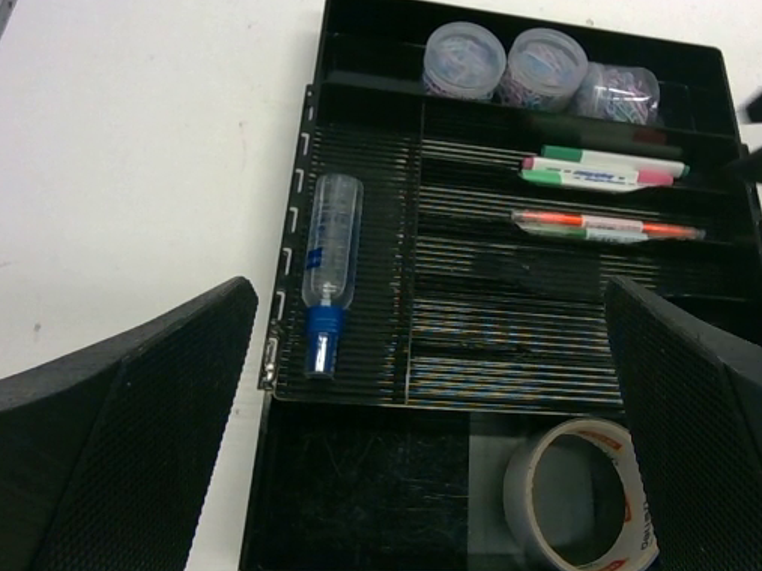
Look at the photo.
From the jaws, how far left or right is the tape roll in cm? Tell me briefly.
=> Should be 10.9 centimetres right.
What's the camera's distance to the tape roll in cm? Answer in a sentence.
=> Its depth is about 32.6 centimetres.
